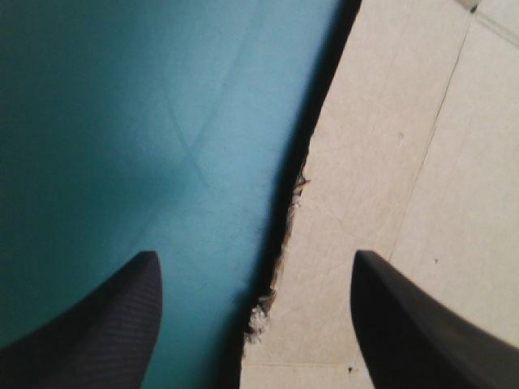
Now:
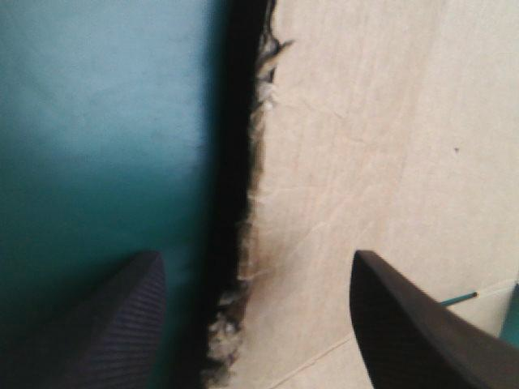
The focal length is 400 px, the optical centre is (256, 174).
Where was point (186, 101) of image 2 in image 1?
[261, 197]
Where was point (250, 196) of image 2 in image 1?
[283, 247]
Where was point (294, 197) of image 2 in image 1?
[307, 255]
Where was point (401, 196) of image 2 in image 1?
hidden
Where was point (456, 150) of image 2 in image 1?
[436, 260]
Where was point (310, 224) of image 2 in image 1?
[316, 274]
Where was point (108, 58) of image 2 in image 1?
[233, 176]
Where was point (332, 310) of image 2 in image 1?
[327, 337]
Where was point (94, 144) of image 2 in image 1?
[220, 208]
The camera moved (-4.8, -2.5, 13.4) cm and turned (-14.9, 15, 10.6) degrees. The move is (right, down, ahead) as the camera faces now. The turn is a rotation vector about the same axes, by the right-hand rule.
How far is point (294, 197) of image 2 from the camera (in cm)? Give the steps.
In image 1: (307, 255)
Lens distortion: small
Without the rotation = (307, 255) rotated by (14.9, -15, -10.6) degrees = (206, 149)
Parallax in x = 206 - 294 = -88 px
Pixels from centre = 206 - 256 = -50 px
Depth = (focal length * move right - pixels from centre * move ahead) / parallax = (400 * (-4.8) - (-50) * 13.4) / (-88) = (-1920 - (-670)) / (-88) = -1250 / (-88) = 14.2 cm
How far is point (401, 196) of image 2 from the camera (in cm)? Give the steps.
In image 1: hidden, so can't triangulate
Depth: about 18.6 cm
